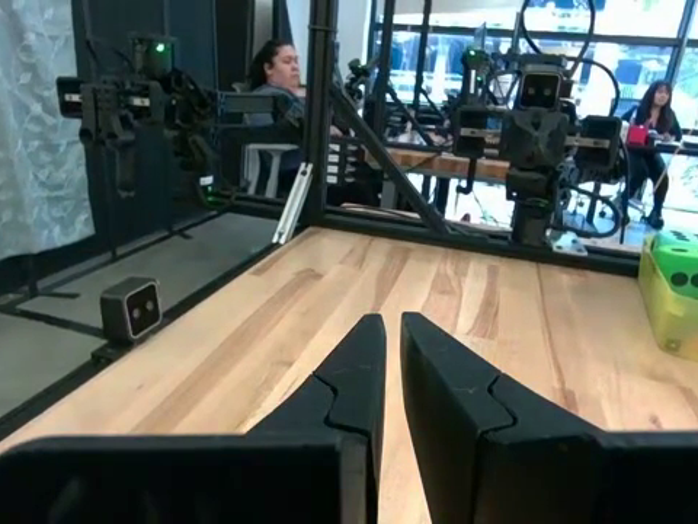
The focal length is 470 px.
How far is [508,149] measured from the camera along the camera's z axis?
0.581 meters

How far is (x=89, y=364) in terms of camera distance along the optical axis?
1.311ft

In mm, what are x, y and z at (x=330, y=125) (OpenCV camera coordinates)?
(-30, -223, 778)

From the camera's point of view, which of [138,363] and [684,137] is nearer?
[138,363]

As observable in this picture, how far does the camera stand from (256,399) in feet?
1.236

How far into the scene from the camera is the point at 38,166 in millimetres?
2258

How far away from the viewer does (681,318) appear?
1.529 feet

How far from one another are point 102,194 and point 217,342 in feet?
8.506

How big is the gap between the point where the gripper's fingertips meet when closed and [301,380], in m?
0.310

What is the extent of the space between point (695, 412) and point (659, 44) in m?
4.627

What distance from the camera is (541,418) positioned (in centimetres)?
6.3

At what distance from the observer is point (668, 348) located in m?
0.486

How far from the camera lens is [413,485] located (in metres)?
0.306

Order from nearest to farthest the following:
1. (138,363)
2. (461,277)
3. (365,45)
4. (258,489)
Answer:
(258,489), (138,363), (461,277), (365,45)

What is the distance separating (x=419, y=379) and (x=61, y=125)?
9.024ft

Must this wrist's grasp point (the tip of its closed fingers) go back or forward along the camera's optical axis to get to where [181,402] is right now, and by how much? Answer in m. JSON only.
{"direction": "forward", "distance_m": 0.257}

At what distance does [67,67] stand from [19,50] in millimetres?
229

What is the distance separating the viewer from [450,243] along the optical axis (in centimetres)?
76.2

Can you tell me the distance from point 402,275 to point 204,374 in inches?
12.47

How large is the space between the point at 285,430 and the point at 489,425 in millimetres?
26

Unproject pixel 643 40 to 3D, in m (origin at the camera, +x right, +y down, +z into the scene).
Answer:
(2.488, -1.873, 3.935)

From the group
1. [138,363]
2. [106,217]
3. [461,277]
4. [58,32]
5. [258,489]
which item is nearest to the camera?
[258,489]

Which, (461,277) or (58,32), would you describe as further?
(58,32)

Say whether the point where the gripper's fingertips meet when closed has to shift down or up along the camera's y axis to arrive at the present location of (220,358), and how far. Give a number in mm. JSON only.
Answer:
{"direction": "down", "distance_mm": 68}

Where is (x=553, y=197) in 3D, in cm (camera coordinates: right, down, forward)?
(30.0, -9.5, 69.3)

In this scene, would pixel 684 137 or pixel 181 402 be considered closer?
pixel 181 402

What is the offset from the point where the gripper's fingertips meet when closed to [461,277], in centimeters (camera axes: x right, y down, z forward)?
(14.3, 0.3, 54.2)
